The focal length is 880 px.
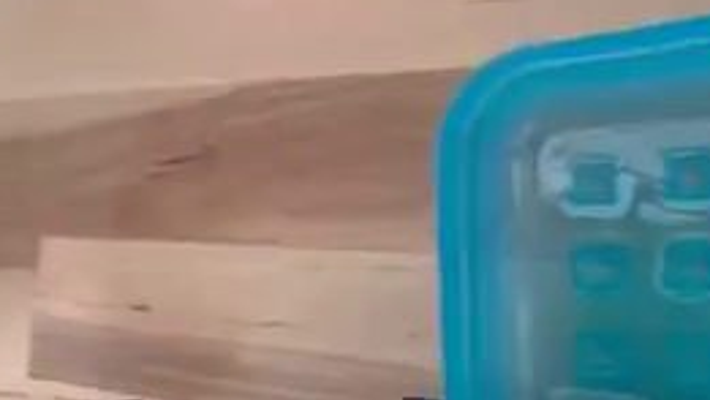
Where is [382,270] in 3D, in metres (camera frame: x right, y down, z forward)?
(0.006, 0.017, 0.218)

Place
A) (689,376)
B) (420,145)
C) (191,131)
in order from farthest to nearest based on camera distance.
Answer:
1. (191,131)
2. (420,145)
3. (689,376)

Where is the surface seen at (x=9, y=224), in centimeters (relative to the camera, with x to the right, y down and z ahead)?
(-10.9, 0.7, 26.7)

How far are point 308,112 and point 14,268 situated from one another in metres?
0.108

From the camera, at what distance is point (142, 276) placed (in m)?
0.245

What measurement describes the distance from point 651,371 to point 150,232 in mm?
132

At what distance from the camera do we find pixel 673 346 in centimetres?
19.0

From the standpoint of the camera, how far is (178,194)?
0.244 meters

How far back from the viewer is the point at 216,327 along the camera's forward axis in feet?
0.765

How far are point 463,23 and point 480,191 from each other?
0.133 ft

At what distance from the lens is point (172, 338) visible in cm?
23.8

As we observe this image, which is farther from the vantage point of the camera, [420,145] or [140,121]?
[140,121]

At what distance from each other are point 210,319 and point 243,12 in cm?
8.4

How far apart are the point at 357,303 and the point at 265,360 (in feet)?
0.096

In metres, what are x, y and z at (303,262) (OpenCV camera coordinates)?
(-0.014, 0.016, 0.226)

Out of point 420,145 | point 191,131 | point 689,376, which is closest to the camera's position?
point 689,376

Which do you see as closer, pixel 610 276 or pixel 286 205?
pixel 610 276

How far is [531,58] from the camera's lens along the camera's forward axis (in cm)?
21.2

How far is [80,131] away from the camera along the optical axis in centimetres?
26.1

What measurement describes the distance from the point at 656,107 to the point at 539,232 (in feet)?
0.113

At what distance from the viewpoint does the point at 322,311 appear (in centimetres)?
22.2

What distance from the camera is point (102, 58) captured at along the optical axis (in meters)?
0.262
